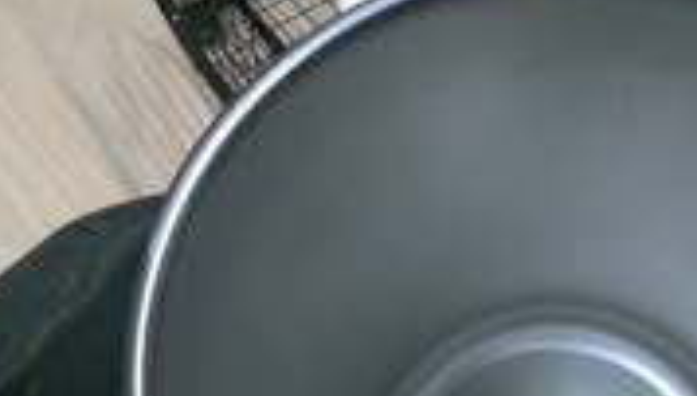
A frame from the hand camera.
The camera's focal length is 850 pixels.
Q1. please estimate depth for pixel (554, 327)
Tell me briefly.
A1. It's roughly 10.5 centimetres from the lens.

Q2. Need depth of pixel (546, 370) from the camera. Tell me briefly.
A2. It's 10.4 centimetres away.

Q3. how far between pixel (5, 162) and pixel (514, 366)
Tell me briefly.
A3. Just about 30.8 centimetres.

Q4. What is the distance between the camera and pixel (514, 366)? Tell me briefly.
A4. That's 10.5 centimetres.

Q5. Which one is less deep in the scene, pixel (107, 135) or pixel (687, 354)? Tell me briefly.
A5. Looks like pixel (687, 354).

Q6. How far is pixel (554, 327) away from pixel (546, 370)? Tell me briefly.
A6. Best guess: 0.5 centimetres.

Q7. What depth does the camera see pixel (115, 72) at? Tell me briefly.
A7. About 38.8 centimetres from the camera.

